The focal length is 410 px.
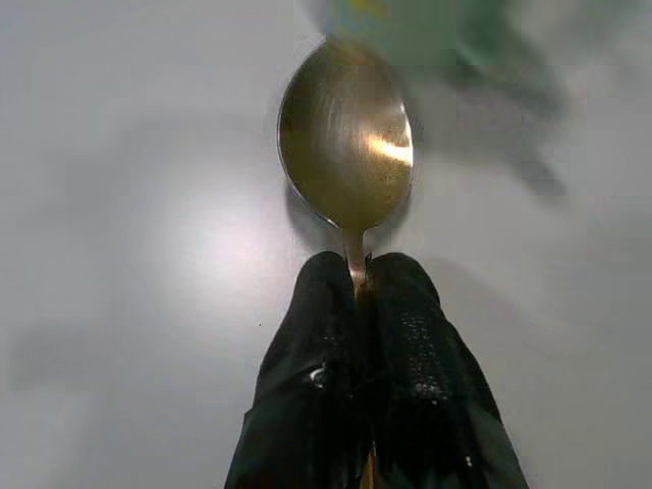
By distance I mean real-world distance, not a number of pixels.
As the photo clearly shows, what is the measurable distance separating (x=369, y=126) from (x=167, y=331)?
0.080m

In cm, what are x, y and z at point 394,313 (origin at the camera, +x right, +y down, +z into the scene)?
(1.2, 1.3, 7.4)

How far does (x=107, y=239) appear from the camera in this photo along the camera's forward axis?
122 millimetres

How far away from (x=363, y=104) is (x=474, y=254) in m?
0.054

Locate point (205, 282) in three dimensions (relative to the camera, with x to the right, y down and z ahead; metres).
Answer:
(-0.035, 0.012, 0.120)

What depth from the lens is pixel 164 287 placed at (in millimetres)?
119

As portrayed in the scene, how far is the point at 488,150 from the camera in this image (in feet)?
0.436

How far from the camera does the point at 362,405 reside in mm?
64

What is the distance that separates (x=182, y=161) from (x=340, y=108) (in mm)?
52

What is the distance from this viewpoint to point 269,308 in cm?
11.9

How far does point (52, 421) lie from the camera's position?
109 mm

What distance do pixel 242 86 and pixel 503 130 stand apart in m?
0.087

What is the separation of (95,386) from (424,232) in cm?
10.2

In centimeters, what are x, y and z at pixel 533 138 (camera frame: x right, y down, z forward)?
(6.8, -3.3, 13.5)

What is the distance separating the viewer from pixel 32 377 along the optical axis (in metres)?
0.111

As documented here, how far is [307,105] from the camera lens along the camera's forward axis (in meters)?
0.113

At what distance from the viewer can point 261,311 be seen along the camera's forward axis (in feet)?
0.389

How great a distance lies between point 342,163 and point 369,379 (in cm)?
6.2
